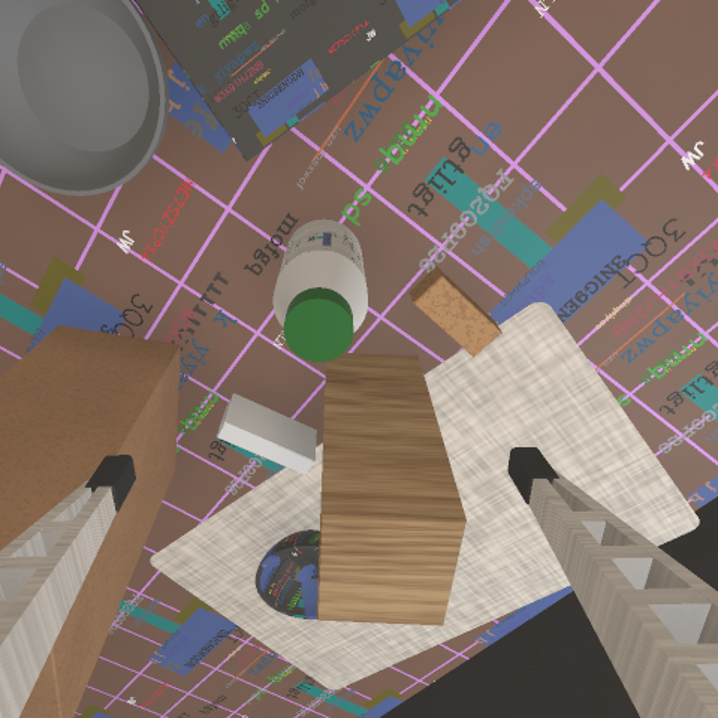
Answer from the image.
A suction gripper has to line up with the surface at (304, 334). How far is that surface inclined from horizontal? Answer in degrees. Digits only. 0
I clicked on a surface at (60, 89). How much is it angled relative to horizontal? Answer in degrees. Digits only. 0
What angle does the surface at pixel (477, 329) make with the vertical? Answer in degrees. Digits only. 90
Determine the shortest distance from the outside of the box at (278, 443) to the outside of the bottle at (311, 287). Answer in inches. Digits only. 4
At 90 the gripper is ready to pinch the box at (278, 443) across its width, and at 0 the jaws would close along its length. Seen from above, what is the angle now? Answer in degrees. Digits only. 29
